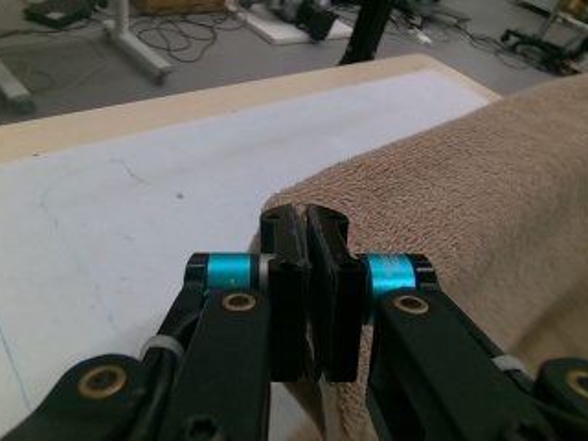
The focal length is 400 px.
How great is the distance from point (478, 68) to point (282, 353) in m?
2.87

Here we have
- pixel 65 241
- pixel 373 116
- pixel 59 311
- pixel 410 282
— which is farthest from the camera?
pixel 373 116

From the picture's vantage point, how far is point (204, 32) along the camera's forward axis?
6.778ft

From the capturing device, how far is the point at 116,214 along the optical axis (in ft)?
0.94

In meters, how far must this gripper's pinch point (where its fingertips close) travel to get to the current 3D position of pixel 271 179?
0.25

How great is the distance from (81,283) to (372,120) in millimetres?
374

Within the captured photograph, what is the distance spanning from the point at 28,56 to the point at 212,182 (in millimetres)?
1687

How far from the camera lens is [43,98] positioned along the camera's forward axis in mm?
1361

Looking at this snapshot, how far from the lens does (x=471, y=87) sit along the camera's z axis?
658 millimetres

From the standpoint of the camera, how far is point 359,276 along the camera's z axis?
7.9 centimetres

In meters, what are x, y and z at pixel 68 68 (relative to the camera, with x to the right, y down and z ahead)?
(-0.910, -0.614, 1.535)

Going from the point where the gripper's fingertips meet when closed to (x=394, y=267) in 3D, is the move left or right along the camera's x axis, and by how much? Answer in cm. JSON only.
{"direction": "right", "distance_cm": 2.0}

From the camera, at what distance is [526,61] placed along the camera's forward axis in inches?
112.26

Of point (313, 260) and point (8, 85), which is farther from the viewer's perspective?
point (8, 85)

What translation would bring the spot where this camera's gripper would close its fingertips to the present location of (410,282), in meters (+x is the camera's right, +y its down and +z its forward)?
(0.023, 0.005, -0.031)

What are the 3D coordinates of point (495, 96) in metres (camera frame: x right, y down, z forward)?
(0.311, -0.193, 0.645)

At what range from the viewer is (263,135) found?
0.41m

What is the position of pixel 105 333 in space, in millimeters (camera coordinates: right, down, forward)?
(-109, 66, 222)

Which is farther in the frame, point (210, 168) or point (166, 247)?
point (210, 168)

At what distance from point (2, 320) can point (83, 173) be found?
0.14 m

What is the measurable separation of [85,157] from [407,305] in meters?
0.32

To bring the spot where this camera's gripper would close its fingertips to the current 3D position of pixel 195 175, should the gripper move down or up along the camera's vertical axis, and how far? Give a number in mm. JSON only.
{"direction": "up", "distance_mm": 46}

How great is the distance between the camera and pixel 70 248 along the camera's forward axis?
0.26 meters

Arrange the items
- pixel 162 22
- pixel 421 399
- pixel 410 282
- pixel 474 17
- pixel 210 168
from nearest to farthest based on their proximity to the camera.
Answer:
pixel 421 399 → pixel 410 282 → pixel 210 168 → pixel 162 22 → pixel 474 17

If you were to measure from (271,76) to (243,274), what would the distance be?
193.7cm

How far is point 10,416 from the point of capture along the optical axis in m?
0.18
